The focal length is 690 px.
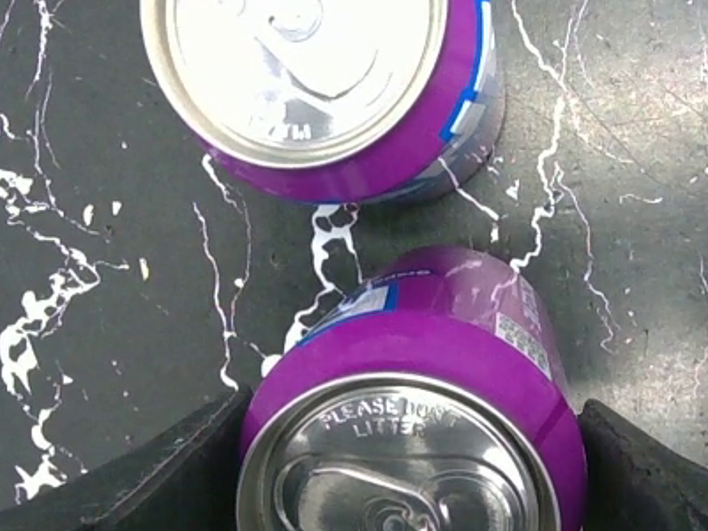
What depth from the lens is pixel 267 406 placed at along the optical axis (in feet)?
0.387

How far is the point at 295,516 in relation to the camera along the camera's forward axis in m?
0.112

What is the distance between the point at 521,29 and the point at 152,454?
0.173 metres

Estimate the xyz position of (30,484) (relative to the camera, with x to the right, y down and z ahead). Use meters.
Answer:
(-0.130, 0.089, 0.285)

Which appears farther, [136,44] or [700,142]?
[136,44]

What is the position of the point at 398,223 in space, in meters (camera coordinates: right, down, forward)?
(0.015, -0.014, 0.236)

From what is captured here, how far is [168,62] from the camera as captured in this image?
0.128 meters

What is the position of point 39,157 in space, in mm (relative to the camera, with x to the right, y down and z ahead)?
(-114, -39, 268)

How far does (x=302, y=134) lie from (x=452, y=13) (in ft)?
0.106

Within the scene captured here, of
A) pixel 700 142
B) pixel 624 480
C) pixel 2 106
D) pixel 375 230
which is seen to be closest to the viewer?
pixel 624 480

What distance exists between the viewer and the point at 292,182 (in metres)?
0.133

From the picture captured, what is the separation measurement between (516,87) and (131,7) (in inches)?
5.30

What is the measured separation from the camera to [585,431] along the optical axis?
5.16 inches

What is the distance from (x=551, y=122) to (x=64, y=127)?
6.78 inches

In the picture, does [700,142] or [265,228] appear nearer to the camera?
[700,142]

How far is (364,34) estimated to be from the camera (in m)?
0.118

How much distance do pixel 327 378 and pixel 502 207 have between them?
132 mm

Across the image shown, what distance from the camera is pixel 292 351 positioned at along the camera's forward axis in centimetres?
12.7

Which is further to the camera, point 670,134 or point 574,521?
point 670,134

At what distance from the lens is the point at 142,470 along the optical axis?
0.337ft

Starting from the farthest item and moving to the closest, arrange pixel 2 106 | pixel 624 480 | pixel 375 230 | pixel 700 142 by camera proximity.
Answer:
pixel 2 106 → pixel 375 230 → pixel 700 142 → pixel 624 480

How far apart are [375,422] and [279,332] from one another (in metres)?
0.147

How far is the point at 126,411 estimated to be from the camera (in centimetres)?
27.0
